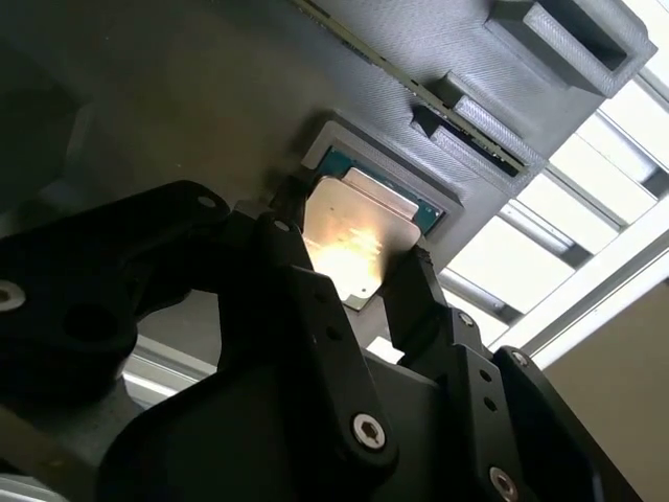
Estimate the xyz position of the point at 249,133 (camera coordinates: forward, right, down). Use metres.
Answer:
(0.141, -0.029, -0.040)

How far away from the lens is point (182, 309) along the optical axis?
0.596 ft

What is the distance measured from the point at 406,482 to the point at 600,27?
117mm

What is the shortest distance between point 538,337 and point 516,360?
11.0 centimetres

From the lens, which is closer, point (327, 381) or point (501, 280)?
point (327, 381)

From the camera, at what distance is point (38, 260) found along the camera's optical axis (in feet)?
0.225

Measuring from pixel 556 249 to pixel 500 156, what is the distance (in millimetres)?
76

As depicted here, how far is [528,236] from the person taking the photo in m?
0.173

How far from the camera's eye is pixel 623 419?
0.942ft

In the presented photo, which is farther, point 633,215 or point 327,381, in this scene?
point 633,215

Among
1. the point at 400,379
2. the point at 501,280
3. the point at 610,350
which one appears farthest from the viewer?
the point at 610,350

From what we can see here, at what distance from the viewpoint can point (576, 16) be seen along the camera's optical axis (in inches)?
4.12

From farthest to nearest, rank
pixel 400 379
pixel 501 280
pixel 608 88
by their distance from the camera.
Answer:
pixel 501 280
pixel 608 88
pixel 400 379

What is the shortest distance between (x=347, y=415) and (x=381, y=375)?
23 mm

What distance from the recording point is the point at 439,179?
0.488 ft

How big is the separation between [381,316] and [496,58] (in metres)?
0.109

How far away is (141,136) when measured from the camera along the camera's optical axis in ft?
0.464

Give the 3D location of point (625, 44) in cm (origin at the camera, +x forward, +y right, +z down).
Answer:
(10.7, 7.6, -5.4)

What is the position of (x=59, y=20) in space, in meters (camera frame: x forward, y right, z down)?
(0.123, -0.083, -0.069)

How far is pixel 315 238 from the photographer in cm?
14.2

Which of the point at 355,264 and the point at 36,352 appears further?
the point at 355,264

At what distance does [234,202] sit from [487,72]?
97mm

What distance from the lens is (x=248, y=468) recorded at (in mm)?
58
